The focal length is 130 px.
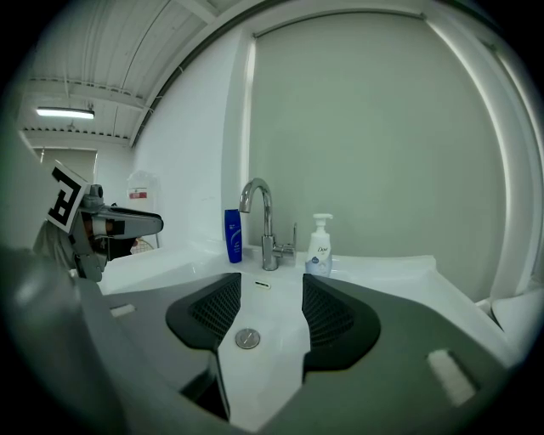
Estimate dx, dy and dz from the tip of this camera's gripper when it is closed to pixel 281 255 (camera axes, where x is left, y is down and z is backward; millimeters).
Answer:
(-29, 63, -235)

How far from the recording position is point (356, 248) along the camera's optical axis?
434mm

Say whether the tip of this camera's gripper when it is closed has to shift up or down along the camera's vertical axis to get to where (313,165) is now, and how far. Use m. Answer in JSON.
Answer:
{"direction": "up", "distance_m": 0.248}

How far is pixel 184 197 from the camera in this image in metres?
0.67

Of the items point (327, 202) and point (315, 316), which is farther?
point (327, 202)

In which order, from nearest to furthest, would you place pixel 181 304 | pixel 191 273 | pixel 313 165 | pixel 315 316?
pixel 181 304
pixel 315 316
pixel 191 273
pixel 313 165

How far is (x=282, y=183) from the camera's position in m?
0.55

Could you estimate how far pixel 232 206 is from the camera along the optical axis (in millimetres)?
575

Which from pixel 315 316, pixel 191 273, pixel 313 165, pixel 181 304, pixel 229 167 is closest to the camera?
pixel 181 304

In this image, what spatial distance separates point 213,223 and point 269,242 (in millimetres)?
328

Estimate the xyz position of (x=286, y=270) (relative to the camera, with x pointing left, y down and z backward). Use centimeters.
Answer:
(-3.7, 16.6, -35.1)

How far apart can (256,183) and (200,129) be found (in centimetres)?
63.3

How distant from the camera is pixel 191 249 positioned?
528mm

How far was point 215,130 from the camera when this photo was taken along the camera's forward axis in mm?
519

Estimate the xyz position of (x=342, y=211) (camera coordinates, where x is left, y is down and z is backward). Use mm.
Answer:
(-259, -5, -453)

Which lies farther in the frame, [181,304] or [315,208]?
[315,208]

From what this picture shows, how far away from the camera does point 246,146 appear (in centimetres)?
61.9

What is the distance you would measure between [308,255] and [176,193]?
0.88 metres

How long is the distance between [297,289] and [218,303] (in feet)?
0.88

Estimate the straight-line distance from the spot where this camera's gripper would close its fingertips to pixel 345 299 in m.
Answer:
0.07

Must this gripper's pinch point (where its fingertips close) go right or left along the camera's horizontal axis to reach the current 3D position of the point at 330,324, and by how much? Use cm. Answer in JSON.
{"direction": "right", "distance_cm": 4.0}

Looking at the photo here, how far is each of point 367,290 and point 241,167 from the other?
0.66 metres

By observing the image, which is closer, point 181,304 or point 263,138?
point 181,304

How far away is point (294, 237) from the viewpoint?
1.108ft

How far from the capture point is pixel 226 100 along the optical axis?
485 millimetres

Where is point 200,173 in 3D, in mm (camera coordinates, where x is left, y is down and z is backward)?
(372, -200, -581)

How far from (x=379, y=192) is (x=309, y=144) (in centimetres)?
33.1
